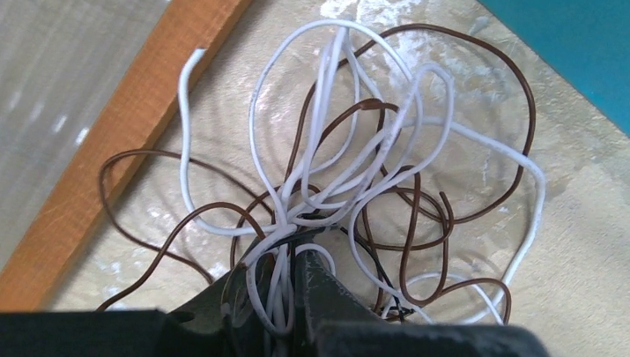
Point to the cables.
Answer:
[368, 155]

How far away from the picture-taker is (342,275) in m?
0.157

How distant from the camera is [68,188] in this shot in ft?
0.459

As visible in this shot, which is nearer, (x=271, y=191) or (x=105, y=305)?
(x=271, y=191)

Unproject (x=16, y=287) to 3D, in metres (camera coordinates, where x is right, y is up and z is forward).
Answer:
(-0.121, -0.044, 0.148)

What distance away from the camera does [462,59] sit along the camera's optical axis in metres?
0.145

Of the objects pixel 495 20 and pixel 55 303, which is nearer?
pixel 495 20

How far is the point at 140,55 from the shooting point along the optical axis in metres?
0.131

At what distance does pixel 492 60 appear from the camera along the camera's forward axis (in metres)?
0.145

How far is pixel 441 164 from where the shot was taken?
151 mm

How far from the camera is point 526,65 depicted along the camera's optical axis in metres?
0.145

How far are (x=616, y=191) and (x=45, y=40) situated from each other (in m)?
0.233

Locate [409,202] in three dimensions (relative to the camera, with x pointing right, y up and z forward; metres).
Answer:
(0.038, -0.010, 0.152)

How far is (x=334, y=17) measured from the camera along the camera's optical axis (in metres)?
0.144

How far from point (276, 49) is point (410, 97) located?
0.175 feet

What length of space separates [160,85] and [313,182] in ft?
0.219

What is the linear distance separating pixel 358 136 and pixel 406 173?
0.024 metres
